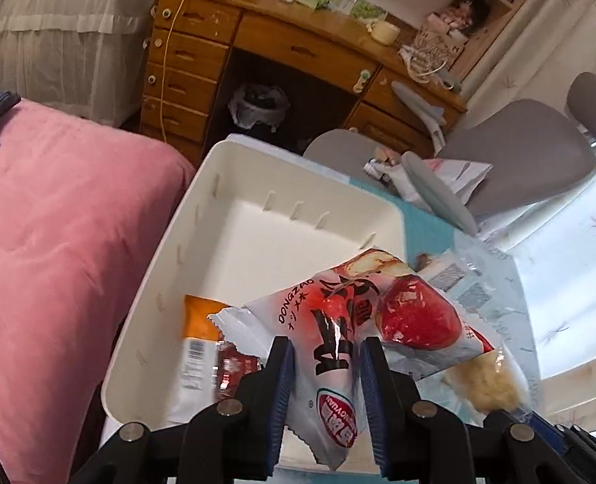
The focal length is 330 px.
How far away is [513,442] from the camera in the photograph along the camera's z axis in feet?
0.18

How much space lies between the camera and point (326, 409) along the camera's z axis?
99mm

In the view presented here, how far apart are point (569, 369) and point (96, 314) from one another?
0.81 metres

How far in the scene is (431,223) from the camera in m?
0.57

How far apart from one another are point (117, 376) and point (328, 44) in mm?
1067

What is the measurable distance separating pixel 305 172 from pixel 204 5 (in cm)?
93.1

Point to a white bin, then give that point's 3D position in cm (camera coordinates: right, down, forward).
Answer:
[271,219], at (-3.6, -3.0, 43.3)

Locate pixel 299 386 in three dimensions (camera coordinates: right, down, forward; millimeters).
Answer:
(0, 50, 106)

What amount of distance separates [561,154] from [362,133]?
73.0cm

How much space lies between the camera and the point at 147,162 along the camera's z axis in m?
0.58

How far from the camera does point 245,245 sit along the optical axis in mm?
395

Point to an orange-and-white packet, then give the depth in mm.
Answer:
(197,335), 291 mm

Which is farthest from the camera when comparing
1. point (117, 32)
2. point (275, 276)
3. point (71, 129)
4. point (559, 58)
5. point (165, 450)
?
point (117, 32)

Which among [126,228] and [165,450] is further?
[126,228]

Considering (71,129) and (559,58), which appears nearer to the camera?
(71,129)

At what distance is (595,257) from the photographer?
43.2 cm

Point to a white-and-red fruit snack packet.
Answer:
(349, 320)

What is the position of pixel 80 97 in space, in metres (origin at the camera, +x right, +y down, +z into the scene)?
(-0.928, -0.623, 1.051)

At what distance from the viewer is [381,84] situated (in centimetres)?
98.7

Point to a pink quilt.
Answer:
(33,251)

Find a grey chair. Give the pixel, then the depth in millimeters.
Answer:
(518,156), 673 millimeters

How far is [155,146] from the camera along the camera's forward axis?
0.61 m
